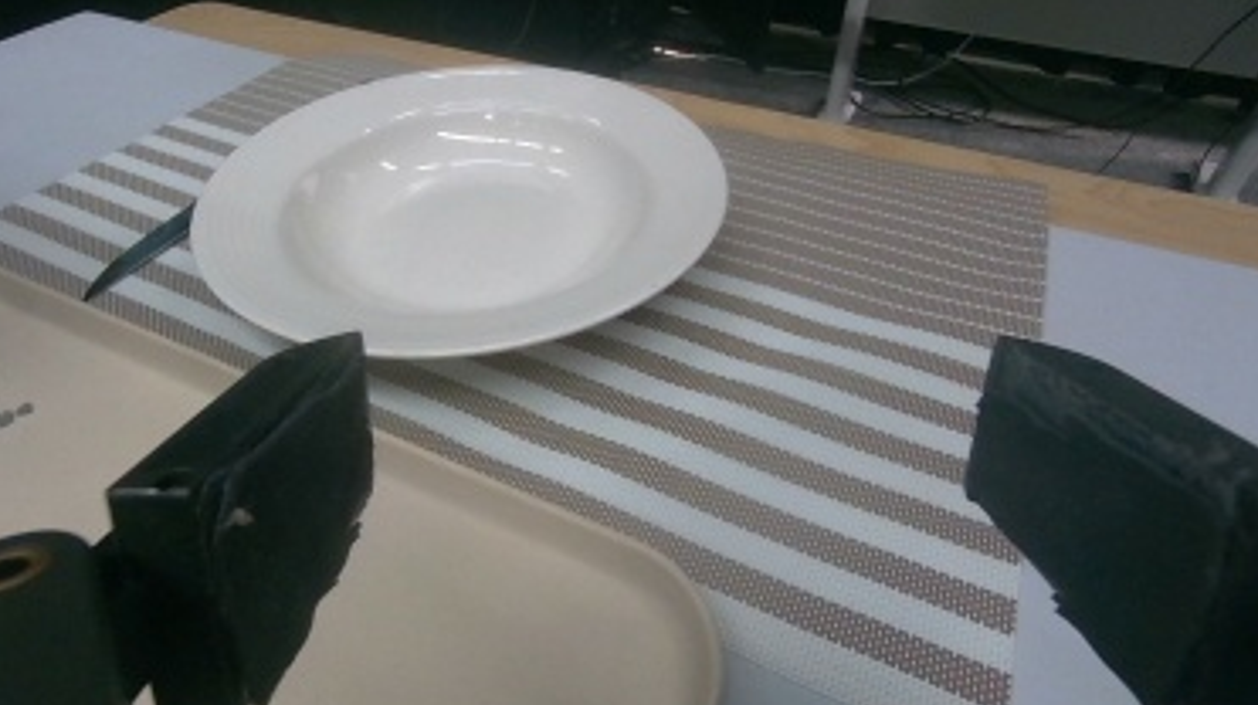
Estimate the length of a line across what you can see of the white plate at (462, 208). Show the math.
True size ≈ 20.5 cm
Opposite edges: (198, 211), (723, 211)
Size in the image = 723 - 198 = 525 px
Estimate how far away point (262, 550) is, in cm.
6.6
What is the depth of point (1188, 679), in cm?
6.3
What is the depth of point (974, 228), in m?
0.333
